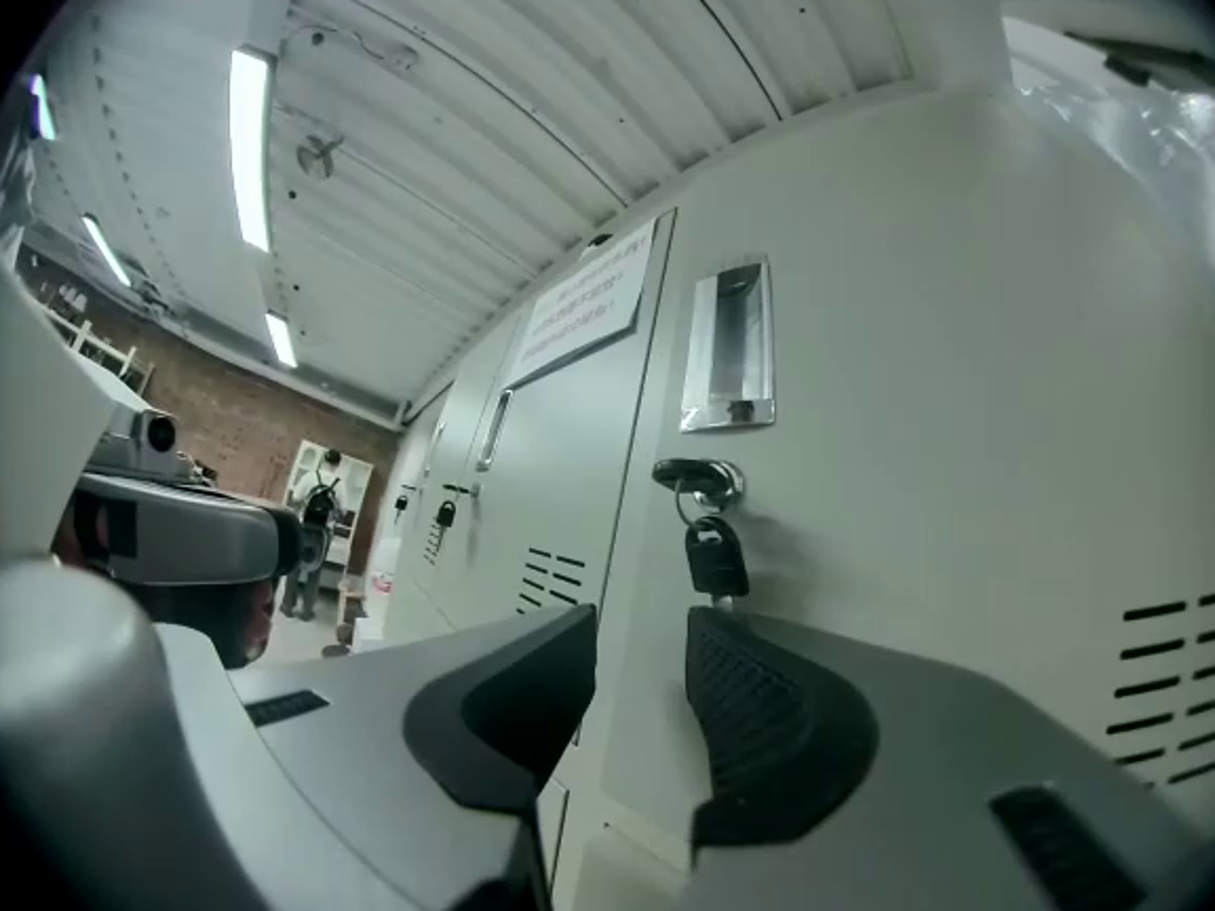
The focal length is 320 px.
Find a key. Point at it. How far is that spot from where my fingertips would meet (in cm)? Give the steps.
Where the fingertips would meet: at (620, 605), depth ≈ 10.7 cm
Key: at (714, 547), depth ≈ 10.9 cm
Ahead = object depth − fingertip depth = 10.9 − 10.7 = 0.2 cm
Right of the fingertips ≈ 3.3 cm
Down from the fingertips ≈ -2.1 cm
Straight-line distance = √(ahead² + right² + down²) = √(0.2² + 3.3² + (-2.1)²) = 3.9 cm
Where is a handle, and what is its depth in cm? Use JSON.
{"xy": [730, 346], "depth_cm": 15.8}
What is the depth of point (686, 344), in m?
0.181
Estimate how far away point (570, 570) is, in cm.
18.0
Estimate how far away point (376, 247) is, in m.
1.408
